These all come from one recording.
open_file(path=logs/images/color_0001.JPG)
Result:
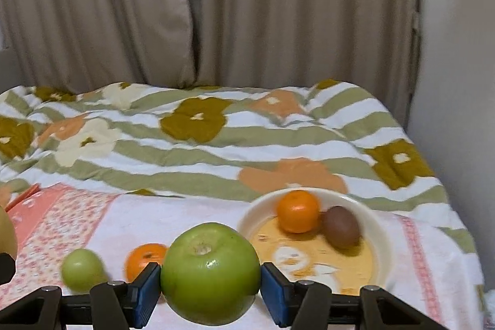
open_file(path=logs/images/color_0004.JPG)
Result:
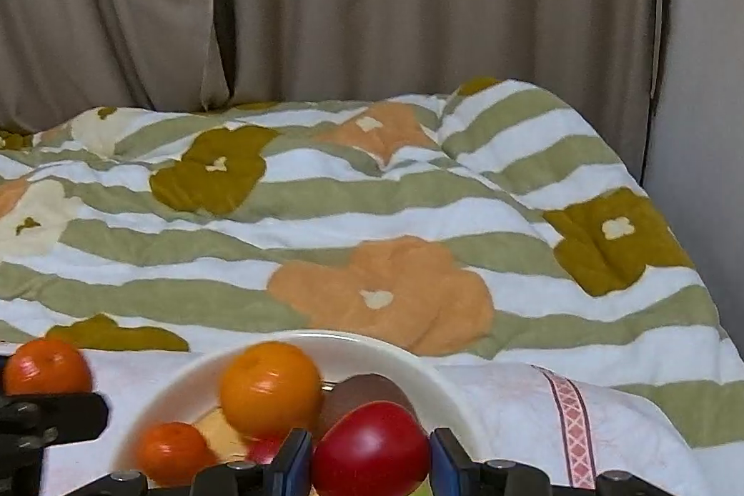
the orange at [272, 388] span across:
5.8 centimeters
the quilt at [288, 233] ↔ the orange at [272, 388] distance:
54.3 centimeters
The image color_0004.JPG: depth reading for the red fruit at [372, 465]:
13.2 centimeters
